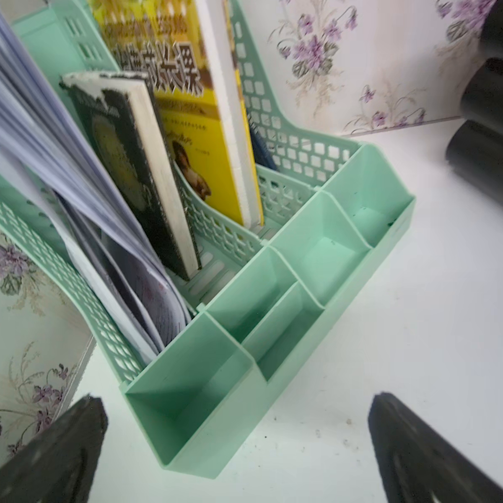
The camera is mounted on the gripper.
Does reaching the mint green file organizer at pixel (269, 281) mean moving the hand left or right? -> It's right for the mint green file organizer at pixel (269, 281).
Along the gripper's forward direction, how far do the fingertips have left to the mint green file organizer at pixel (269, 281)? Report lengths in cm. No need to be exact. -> 17 cm in the pointing direction.
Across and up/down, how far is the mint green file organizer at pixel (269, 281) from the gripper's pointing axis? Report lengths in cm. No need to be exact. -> To center the mint green file organizer at pixel (269, 281) on the tool axis, the gripper moves 3 cm right and 6 cm down.
